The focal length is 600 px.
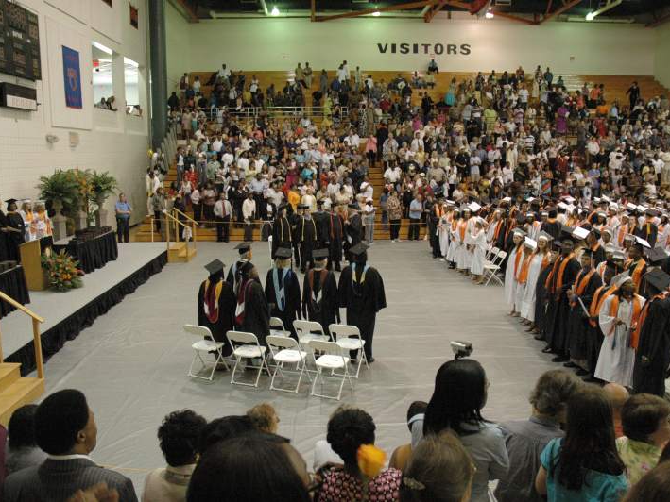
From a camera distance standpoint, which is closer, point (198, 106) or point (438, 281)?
point (438, 281)

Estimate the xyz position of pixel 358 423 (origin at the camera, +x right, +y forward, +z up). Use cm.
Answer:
(10, 268, -76)

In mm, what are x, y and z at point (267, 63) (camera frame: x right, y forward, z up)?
(-3376, 30384, 9435)

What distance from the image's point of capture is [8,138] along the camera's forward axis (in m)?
13.2

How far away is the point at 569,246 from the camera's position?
29.3 feet

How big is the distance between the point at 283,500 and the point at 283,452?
12 centimetres

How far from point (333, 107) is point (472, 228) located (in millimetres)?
14755

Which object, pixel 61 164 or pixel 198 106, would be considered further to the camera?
pixel 198 106

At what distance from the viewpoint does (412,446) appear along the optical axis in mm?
3054

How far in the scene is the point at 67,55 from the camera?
52.7ft

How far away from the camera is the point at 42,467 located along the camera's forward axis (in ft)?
8.22

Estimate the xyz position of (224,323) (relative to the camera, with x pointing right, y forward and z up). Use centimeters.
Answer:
(-149, 813, -97)

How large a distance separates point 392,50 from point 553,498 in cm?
3030

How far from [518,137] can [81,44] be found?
54.8ft

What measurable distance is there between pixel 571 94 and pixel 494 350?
2387 cm

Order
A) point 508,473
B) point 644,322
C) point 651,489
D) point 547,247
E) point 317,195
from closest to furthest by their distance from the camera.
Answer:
point 651,489 < point 508,473 < point 644,322 < point 547,247 < point 317,195

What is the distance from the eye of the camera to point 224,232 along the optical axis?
19070mm

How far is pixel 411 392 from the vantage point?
7.41m

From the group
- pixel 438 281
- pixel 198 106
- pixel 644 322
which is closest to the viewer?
pixel 644 322

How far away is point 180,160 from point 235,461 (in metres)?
21.0

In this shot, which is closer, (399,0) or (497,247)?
(497,247)

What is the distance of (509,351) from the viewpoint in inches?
353

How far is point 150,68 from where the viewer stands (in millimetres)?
23184
